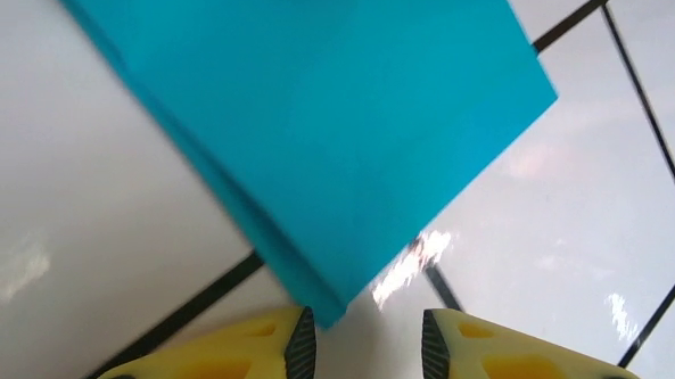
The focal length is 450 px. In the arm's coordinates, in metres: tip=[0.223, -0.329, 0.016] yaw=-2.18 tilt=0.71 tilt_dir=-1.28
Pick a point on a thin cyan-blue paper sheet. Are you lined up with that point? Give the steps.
Thin cyan-blue paper sheet: at (337, 80)
Going straight down, the gripper lands at: (351, 320)
Error right in the image ≈ -0.004 m
Error up in the image ≈ 0.053 m
Image right, in the arm's axes = (cos(yaw), sin(yaw)) = (cos(-2.18), sin(-2.18)) = (-0.572, -0.820)
Image up, in the arm's axes = (-sin(yaw), cos(yaw)) = (0.820, -0.572)
Move = error right × image right + error up × image up = -0.004 × (-0.572, -0.820) + 0.053 × (0.820, -0.572) = (0.046, -0.027) m
New position = tip + move = (0.223, -0.329) + (0.046, -0.027) = (0.269, -0.356) m
Distance to move = √(0.046² + (-0.027)²) = 0.053 m
Lined up (within 0.02 m)? 0.053 ≥ 0.02, so no
